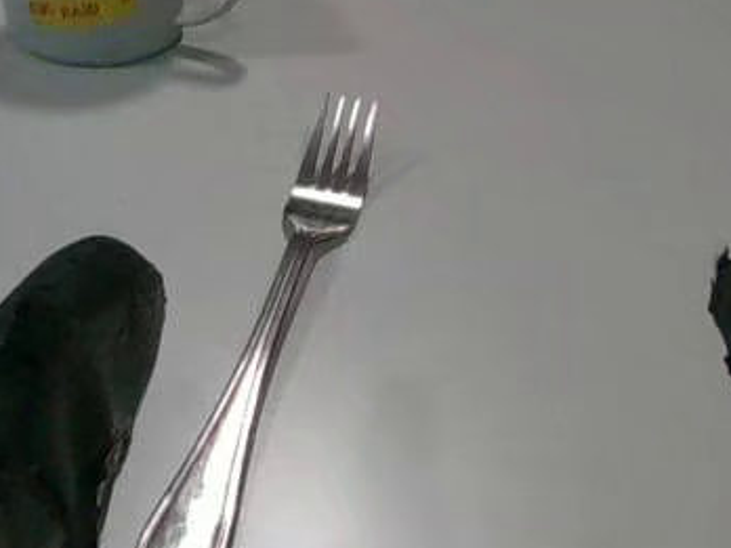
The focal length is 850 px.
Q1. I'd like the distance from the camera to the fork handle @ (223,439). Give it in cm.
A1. About 21.8 cm.

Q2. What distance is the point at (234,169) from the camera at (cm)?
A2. Its depth is about 30.9 cm.

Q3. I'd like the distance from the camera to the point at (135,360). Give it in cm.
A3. Somewhere near 9.4 cm.

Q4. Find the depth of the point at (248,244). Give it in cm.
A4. Somewhere near 27.7 cm.

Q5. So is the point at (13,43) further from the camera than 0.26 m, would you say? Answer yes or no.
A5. yes

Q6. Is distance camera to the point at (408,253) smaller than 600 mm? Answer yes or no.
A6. yes

